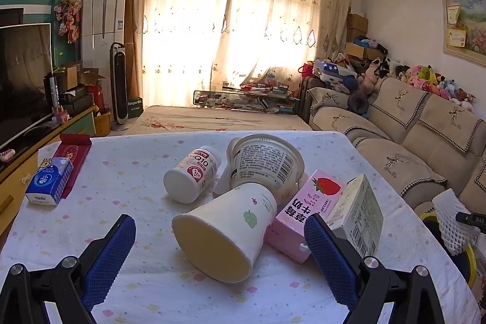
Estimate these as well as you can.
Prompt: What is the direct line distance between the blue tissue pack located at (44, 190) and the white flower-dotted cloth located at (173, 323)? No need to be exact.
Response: A straight line from the blue tissue pack located at (44, 190) to the white flower-dotted cloth located at (173, 323) would be 226 millimetres long.

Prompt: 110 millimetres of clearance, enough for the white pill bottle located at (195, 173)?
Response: Yes.

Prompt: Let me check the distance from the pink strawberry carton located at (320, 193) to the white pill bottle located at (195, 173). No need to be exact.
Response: The estimated distance from the white pill bottle located at (195, 173) to the pink strawberry carton located at (320, 193) is 149 millimetres.

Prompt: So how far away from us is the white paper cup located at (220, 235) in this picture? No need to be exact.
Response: From the viewpoint of this photo, the white paper cup located at (220, 235) is 147 millimetres away.

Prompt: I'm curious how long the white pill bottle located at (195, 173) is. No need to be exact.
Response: A ruler laid along the white pill bottle located at (195, 173) would read about 87 millimetres.

